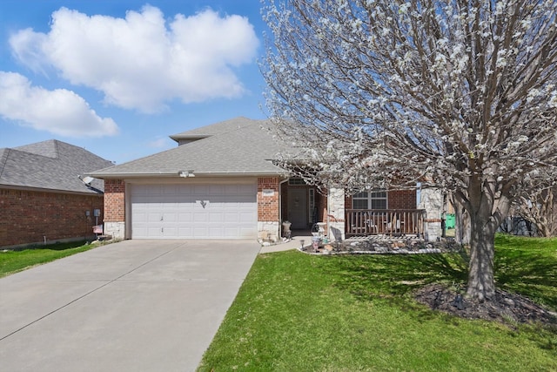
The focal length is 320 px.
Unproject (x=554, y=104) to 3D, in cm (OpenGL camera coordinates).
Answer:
(284, 83, -330)

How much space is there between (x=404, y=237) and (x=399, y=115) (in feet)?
25.0

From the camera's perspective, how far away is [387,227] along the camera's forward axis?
11.4 m

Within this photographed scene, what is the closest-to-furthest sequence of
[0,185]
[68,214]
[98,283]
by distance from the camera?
[98,283] → [0,185] → [68,214]

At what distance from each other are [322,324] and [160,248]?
7.38 m

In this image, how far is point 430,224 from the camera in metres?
10.7

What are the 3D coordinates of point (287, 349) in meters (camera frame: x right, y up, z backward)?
(0.11, -1.96, -3.84)

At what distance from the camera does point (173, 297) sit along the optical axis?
5.78 meters

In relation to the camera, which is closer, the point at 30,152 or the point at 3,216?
the point at 3,216

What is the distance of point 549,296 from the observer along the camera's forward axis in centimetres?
574

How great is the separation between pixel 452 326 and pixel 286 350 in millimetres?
2436

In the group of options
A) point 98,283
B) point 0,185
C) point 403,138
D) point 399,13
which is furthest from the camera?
point 0,185

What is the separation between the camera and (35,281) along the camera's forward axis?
6.90m

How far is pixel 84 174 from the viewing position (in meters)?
12.2

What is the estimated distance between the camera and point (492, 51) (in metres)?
4.11

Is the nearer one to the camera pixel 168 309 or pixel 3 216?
pixel 168 309

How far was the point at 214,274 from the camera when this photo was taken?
23.7 feet

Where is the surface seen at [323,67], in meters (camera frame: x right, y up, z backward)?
(0.66, 1.74, -4.71)

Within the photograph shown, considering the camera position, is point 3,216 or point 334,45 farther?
point 3,216

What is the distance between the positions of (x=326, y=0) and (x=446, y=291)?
17.5 feet

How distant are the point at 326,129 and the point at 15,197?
12332mm

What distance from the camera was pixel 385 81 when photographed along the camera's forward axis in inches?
185

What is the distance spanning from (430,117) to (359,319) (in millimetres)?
3102
